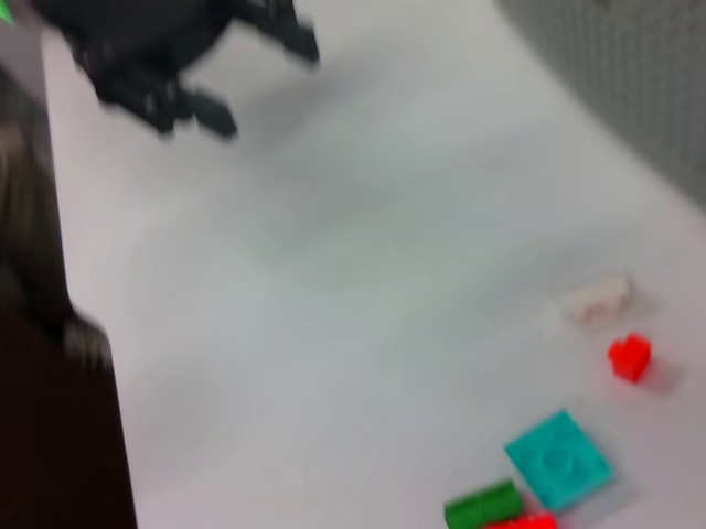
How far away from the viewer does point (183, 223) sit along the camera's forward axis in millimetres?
447

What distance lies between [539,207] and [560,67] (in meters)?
0.091

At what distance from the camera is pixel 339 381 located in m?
0.348

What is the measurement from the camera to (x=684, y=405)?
0.288 meters

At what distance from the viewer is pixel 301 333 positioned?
1.219 feet

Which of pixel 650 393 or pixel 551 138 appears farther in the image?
pixel 551 138

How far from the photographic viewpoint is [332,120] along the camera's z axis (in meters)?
0.452

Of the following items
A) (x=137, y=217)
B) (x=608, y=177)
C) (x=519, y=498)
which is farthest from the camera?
(x=137, y=217)

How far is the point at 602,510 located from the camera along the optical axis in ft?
0.908

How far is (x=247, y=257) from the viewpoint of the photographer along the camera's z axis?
413 mm

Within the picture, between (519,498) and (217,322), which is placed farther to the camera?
(217,322)

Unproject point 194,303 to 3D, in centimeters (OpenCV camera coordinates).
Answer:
(-10.1, 2.2, 40.8)

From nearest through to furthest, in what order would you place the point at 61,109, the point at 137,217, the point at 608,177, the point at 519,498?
the point at 519,498 < the point at 608,177 < the point at 137,217 < the point at 61,109

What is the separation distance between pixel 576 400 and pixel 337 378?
0.390ft

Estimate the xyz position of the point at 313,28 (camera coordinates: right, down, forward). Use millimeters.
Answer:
(-35, -184, 513)

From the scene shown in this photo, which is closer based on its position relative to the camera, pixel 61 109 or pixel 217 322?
pixel 217 322

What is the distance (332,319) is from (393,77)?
18.3 centimetres

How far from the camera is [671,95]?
28.7cm

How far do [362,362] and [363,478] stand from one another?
0.060 metres

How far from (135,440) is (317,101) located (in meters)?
0.250

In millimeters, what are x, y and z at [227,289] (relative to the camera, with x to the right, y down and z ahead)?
(-80, 13, 406)

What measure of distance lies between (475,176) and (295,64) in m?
0.188

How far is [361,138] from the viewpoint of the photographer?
0.433 m
